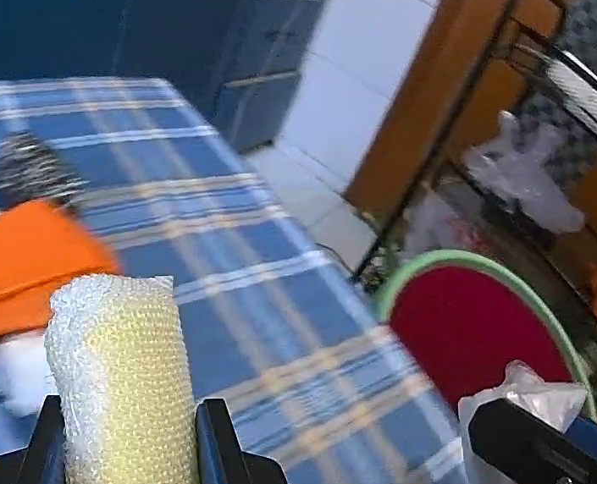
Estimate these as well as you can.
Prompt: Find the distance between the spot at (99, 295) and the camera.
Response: About 10.5 cm from the camera.

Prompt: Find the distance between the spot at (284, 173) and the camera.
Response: About 156.4 cm from the camera.

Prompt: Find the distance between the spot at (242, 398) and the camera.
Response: About 24.6 cm from the camera.

